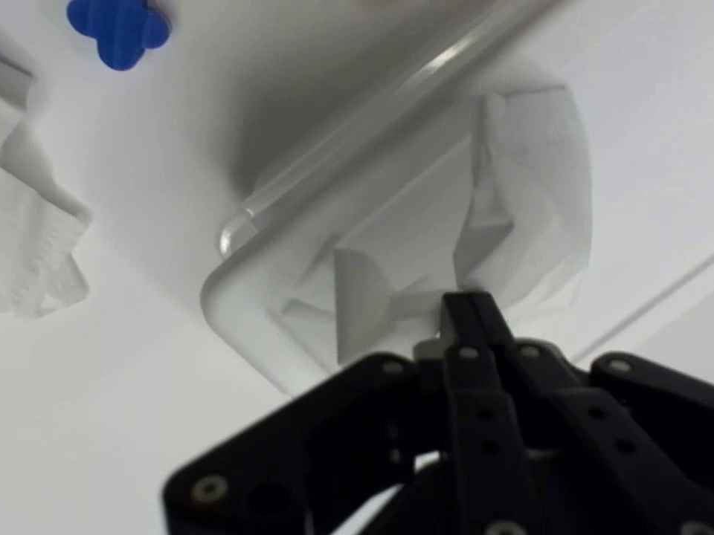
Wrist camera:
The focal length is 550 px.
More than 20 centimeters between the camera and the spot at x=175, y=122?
yes

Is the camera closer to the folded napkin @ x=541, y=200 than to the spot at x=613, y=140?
yes

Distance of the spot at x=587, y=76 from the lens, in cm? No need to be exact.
~25 centimeters

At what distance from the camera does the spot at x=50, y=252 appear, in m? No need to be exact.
~0.31 meters

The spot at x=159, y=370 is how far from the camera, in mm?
~388 millimeters

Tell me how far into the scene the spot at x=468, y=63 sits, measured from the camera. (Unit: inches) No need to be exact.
~9 inches

